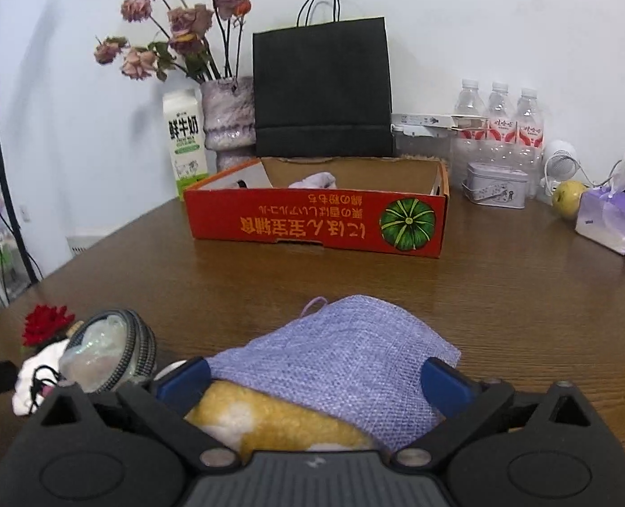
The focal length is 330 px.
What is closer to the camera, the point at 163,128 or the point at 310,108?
the point at 310,108

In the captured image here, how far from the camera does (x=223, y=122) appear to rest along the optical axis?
60.6 cm

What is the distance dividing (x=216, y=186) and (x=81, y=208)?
35.13 inches

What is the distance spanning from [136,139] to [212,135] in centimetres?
37.9

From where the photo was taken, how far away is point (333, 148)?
0.585 meters

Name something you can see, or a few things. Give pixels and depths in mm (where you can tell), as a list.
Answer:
- pear (567,196): 427 mm
- yellow-and-white plush toy (271,424)
- purple tissue pack (608,223)
- red cardboard box (316,223): 374 mm
- purple woven cloth (339,362)
- tin (496,185): 501 mm

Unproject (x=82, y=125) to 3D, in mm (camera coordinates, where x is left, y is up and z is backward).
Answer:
(764, 447, -859)

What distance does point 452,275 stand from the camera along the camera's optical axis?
31.5 cm

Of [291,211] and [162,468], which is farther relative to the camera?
[291,211]

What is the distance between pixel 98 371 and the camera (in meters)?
0.160

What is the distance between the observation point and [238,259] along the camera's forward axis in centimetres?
37.8

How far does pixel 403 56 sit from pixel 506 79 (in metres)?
0.216

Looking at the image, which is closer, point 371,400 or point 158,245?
point 371,400

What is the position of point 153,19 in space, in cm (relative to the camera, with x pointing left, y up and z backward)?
(42.8, 64.5, -66.2)

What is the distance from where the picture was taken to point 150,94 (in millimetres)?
756

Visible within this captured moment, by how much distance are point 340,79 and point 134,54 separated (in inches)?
15.50

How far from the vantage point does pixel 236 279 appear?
1.104 ft

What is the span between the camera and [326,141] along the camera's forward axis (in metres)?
0.584
